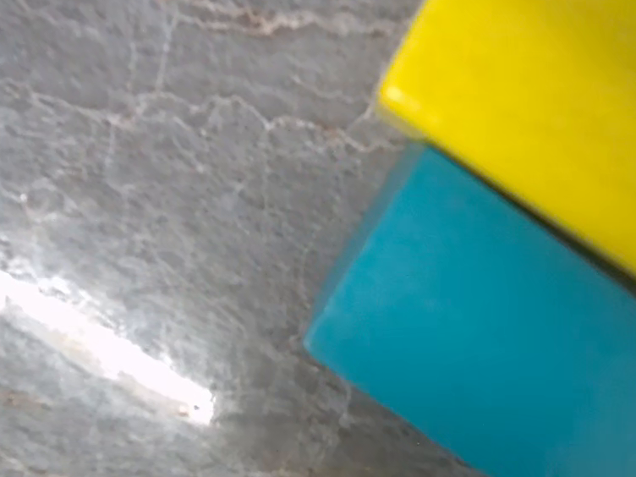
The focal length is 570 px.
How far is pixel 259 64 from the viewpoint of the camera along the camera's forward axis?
8.5cm

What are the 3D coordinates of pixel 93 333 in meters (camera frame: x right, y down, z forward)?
(-0.037, 0.015, 0.092)

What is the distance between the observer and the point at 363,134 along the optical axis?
85 mm

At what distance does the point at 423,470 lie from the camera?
0.300 ft

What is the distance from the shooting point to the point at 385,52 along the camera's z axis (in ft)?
0.27

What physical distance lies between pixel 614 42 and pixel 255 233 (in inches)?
2.05

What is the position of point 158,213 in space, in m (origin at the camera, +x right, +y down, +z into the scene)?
(-0.024, -0.003, 0.089)

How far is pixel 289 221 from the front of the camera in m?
0.09

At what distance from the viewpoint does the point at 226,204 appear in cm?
8.8

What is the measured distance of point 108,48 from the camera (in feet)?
0.28

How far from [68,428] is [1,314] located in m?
0.02

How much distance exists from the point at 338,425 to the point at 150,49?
6.1cm

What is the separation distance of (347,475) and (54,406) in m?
0.05

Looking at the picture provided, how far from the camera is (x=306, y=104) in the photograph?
8.5 centimetres

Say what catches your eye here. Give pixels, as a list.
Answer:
- teal bar (545, 375)
